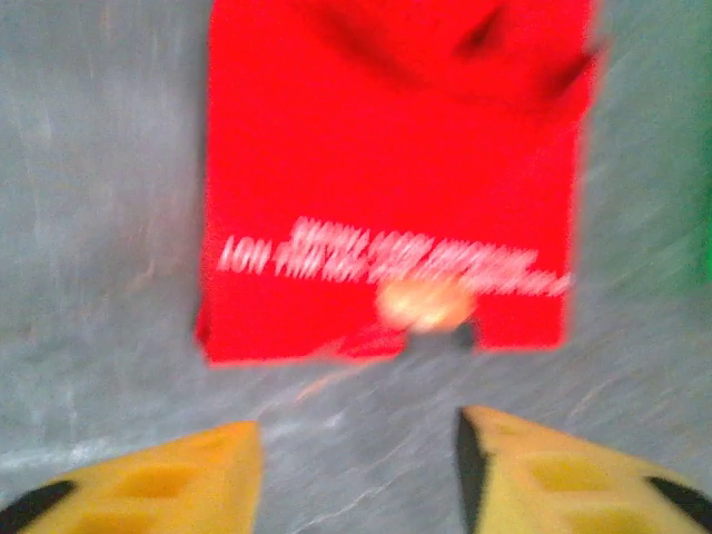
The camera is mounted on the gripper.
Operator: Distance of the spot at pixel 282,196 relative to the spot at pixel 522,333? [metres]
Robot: 0.183m.
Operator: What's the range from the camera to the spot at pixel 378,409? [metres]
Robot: 0.265m.
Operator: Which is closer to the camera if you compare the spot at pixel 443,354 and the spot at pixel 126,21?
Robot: The spot at pixel 126,21.
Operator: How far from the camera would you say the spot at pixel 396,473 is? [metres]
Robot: 0.277m.
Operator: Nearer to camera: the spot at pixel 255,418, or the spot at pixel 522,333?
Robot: The spot at pixel 255,418.
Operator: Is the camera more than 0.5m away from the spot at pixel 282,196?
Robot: No.
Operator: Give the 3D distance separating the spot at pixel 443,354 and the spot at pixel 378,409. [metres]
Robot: 0.055m.
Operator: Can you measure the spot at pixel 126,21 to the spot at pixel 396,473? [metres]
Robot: 0.282m.
